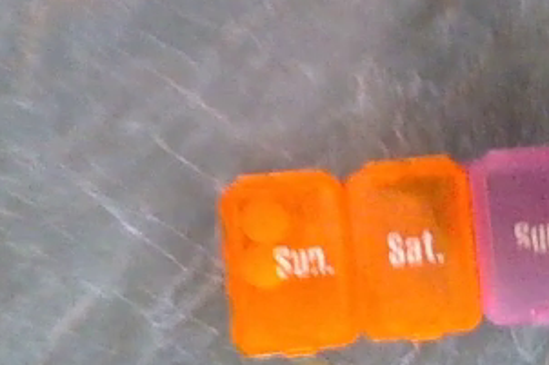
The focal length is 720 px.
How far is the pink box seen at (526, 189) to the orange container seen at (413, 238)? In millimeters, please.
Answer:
29 millimeters
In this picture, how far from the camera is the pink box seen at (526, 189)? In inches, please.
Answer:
6.5 inches
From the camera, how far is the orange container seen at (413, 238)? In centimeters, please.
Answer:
16.2 centimeters
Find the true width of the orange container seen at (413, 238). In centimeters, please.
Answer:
2.8 centimeters
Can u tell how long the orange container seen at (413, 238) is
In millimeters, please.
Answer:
40 millimeters
